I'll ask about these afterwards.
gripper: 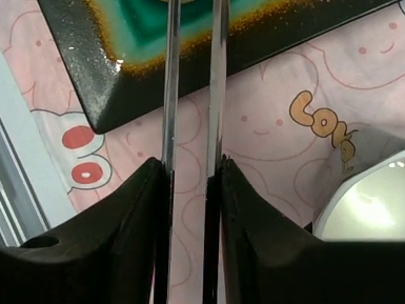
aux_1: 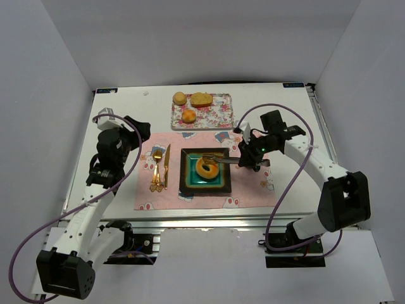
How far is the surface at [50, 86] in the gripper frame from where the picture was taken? 28.4 cm
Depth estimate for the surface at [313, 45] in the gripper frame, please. 23.3 cm
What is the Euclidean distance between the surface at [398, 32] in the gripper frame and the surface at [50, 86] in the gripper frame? 22.4 cm
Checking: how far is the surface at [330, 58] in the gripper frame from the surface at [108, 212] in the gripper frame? 18.1 cm
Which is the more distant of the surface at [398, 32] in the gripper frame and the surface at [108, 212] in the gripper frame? The surface at [398, 32] in the gripper frame
